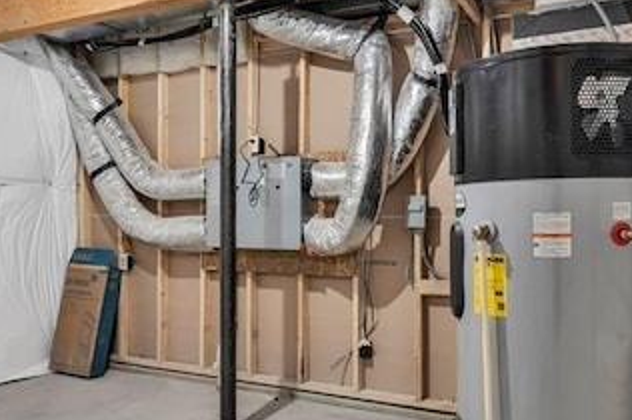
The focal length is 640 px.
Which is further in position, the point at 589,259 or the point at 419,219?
the point at 419,219

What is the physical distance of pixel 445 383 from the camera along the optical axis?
11.9ft

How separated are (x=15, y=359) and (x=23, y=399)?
531 mm

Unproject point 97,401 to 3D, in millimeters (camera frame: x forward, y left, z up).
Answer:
(3728, 1321, -1148)

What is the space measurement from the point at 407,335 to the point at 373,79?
147 cm

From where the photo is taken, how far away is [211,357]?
4252 mm

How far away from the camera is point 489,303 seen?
1861 millimetres

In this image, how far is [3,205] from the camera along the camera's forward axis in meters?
4.15

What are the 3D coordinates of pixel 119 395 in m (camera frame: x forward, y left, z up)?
(3.85, 1.23, -1.15)

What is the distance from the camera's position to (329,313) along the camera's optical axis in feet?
12.9

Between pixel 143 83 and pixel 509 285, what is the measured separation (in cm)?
339

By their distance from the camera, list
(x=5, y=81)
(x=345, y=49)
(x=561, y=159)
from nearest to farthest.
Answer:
(x=561, y=159) → (x=345, y=49) → (x=5, y=81)

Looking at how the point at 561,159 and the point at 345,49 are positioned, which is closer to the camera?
the point at 561,159

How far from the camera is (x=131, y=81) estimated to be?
4535 mm

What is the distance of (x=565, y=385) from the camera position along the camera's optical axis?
70.4 inches

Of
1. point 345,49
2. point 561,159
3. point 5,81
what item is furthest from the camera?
point 5,81

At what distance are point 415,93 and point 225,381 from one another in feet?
5.75

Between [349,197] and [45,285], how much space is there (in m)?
2.44

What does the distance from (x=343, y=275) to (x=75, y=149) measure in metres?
2.31

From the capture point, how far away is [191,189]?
4056 mm

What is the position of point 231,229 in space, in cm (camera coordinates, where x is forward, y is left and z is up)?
(319, 44, -10)

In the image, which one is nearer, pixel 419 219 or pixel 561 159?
pixel 561 159

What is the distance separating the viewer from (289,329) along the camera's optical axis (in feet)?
13.2
